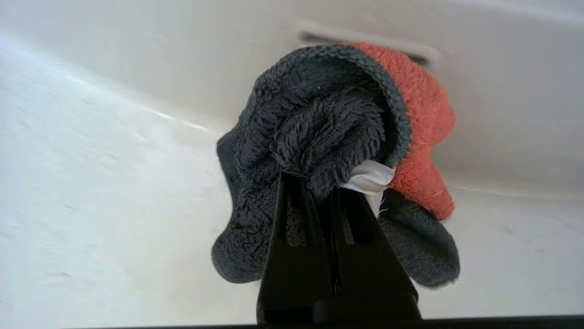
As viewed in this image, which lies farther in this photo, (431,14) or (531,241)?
(531,241)

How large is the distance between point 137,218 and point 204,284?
7.2 cm

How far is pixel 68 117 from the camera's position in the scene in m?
0.223

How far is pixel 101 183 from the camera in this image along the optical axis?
0.738 ft

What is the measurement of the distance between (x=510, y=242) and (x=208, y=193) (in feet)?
0.748

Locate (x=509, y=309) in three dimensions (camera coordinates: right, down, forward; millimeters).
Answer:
(152, 101, 203)

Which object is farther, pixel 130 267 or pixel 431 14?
pixel 130 267

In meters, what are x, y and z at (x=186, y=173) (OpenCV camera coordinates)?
(-0.084, 0.006, 0.231)

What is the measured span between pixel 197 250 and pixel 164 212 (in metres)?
0.039

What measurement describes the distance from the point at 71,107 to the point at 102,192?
0.069 meters

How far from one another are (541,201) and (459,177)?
0.192ft

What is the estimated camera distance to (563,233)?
20.7 centimetres

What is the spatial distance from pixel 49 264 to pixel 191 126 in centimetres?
14.2

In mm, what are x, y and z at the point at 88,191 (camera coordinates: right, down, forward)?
(-157, 20, 223)

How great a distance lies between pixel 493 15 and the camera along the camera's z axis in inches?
4.45

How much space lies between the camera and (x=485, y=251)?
21.2 centimetres

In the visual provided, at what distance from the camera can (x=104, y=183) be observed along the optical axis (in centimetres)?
22.5

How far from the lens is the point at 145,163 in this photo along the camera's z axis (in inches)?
9.05

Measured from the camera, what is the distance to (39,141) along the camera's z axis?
0.219m

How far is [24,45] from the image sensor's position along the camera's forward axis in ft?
0.651

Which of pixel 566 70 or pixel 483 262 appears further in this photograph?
pixel 483 262
